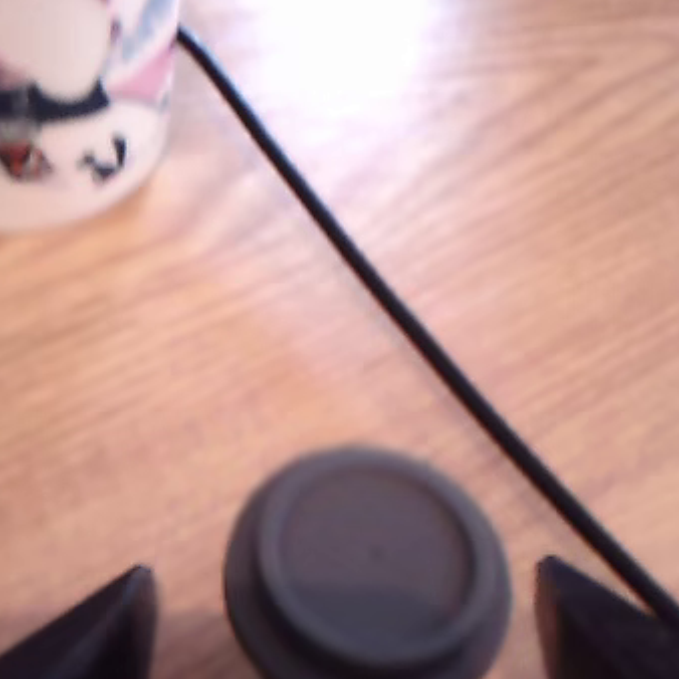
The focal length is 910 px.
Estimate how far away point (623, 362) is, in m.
0.189
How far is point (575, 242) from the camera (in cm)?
21.0
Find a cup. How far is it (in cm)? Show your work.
Location: (368, 595)
Opposite edges: (247, 653), (486, 520)
Span in the image = √((486 − 247)² + (653 − 520)²) = 274 px
Actual span ≈ 3.4 cm
Depth = focal length × actual span ÷ span in the image = 910 × 3.4 ÷ 274 = 11.3 cm
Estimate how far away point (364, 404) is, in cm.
17.2
